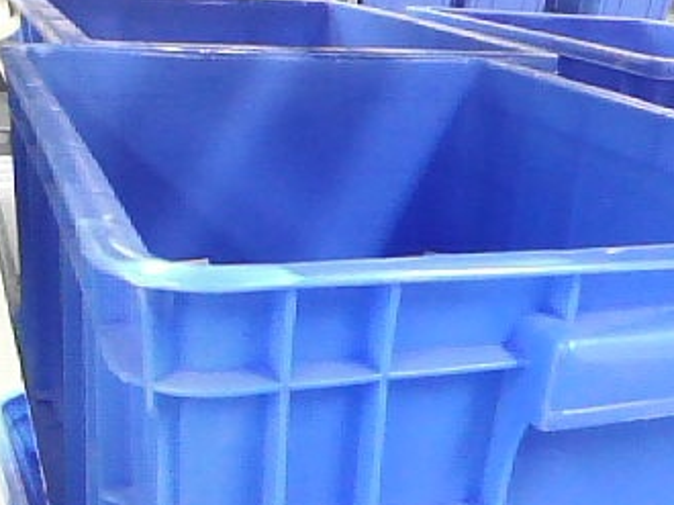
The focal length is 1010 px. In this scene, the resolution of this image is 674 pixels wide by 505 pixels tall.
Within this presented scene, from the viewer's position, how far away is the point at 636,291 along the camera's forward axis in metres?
0.292

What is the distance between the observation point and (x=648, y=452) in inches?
12.71

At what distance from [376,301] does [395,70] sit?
1.442ft

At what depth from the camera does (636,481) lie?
32.5cm

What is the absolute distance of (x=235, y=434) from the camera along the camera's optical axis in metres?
0.261

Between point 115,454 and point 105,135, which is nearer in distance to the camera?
point 115,454

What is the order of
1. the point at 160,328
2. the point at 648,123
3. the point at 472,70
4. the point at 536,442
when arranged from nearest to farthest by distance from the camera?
the point at 160,328, the point at 536,442, the point at 648,123, the point at 472,70

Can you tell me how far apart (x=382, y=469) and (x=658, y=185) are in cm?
30.1

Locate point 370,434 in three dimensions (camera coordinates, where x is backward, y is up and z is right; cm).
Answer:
(-27.5, -5.0, 0.9)

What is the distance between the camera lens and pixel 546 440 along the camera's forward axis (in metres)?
0.304

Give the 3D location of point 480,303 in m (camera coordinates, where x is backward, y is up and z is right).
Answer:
(-0.278, -0.014, 0.039)

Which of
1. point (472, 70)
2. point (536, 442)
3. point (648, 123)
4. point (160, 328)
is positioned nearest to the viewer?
point (160, 328)

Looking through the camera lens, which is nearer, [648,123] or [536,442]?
[536,442]

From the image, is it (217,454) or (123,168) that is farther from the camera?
(123,168)

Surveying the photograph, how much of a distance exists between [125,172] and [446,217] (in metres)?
0.225

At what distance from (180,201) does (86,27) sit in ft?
1.180

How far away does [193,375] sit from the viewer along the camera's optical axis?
257 mm

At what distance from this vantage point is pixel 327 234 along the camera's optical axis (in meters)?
0.711

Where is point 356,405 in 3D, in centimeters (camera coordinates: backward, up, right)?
(-27.2, -4.1, 0.5)

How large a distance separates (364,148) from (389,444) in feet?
1.419

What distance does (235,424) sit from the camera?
260mm

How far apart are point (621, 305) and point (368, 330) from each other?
0.079 metres

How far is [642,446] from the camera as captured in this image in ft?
1.052
